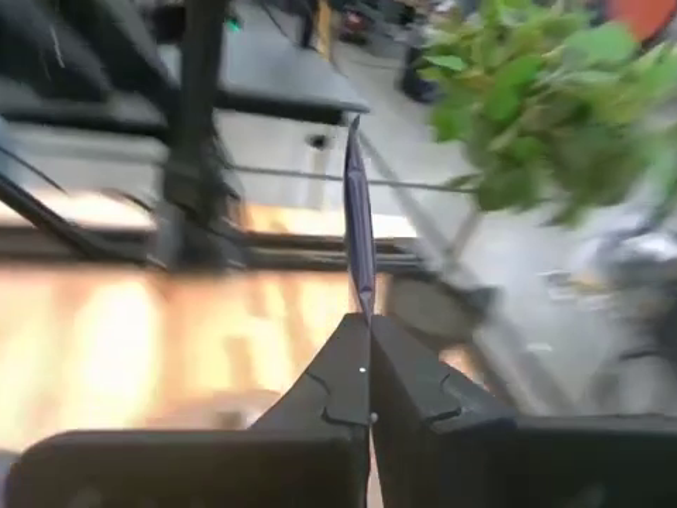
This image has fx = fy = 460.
Am I right that point (382, 54) is closer to the camera than point (380, 100), or not?
(A) Yes
(B) No
(B) No
Report the depth value at point (405, 201).
(A) 6 feet
(B) 10 feet
(C) 17 feet
(B) 10 feet
Quick one: depth of point (198, 168)?
(A) 3 feet
(B) 2 feet
(B) 2 feet
Please report the distance between the lens and point (347, 51).
(A) 20 feet
(B) 9 feet
(A) 20 feet
Roughly how far is point (405, 201) from point (531, 463) in the actual scene?
(A) 10 feet
(B) 19 feet
(C) 37 feet
(A) 10 feet
Tell which is farther away: point (531, 463) or point (578, 254).
(A) point (531, 463)
(B) point (578, 254)
(B) point (578, 254)
